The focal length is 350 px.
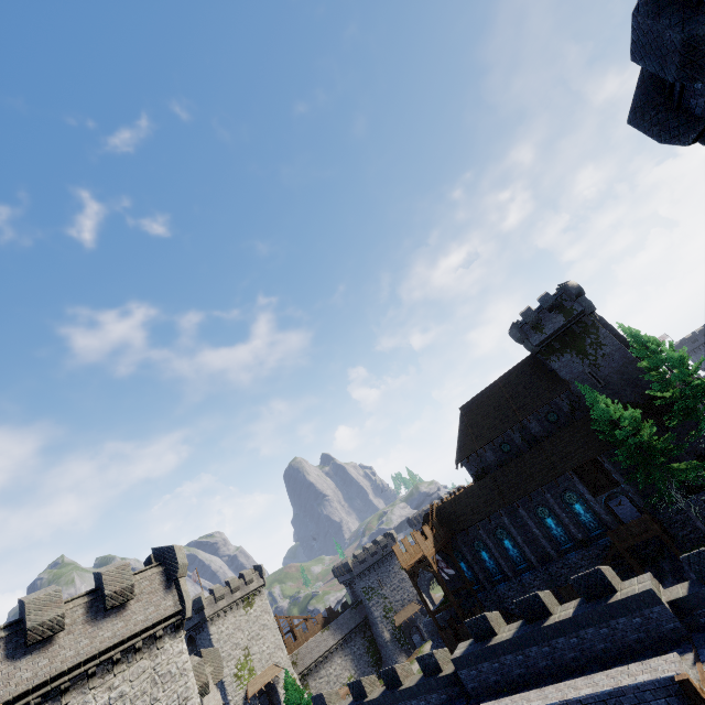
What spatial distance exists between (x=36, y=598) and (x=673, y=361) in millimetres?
41604

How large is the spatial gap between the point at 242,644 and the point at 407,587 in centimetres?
2962

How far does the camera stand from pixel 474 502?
1527 inches

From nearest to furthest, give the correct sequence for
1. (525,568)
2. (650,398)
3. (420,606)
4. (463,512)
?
(650,398)
(525,568)
(463,512)
(420,606)

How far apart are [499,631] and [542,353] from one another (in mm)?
27989

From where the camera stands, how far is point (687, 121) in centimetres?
895

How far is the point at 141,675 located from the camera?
57.7 ft

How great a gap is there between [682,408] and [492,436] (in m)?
17.0

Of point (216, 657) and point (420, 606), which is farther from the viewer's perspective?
point (420, 606)

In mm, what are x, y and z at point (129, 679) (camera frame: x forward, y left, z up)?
(17250, 10916, -15983)

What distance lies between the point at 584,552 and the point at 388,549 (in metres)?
42.5

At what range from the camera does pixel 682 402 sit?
26125mm

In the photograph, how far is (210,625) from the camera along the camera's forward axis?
157 ft

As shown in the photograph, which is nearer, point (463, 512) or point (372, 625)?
point (463, 512)

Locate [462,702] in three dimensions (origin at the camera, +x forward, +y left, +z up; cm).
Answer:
(1700, -529, -1687)

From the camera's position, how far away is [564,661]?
14.6 metres

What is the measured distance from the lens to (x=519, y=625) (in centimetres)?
1650

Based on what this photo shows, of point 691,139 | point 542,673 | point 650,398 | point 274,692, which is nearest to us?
point 691,139

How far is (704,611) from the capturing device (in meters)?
12.5

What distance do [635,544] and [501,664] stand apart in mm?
21987

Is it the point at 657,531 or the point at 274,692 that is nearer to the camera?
the point at 657,531

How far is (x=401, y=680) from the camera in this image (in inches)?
775

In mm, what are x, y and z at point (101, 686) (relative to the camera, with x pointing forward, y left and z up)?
(16531, 11753, -15679)
